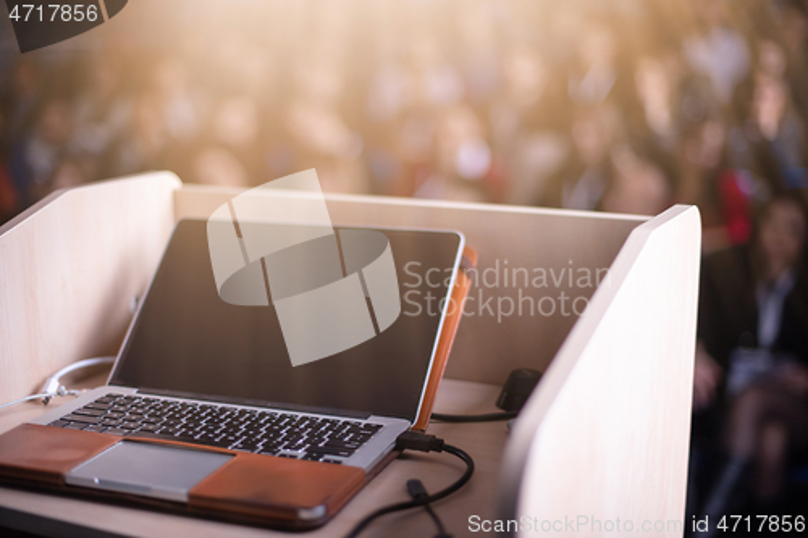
[request] Between the cable connector seen at (x=419, y=441) and the laptop keyboard, which object is physically bigger?
[reply] It'd be the laptop keyboard.
[request] Need depth of the cable connector seen at (x=419, y=441) from the camera. (Unit: meters)
[reply] Depth: 0.715 metres.
[request] Distance of the cable connector seen at (x=419, y=441) relative to the open laptop seen at (x=256, y=378) in meters?
[reply] 0.164 metres
[request] What would you say the width of the open laptop seen at (x=256, y=378) is in meters?
[reply] Somewhere near 0.350 metres.
[request] How much distance lies between the orange leather accessory seen at (x=446, y=336) and the laptop keyboard seen at (x=222, y=427), point to point in meters?
[reply] Straight line: 0.199 metres.
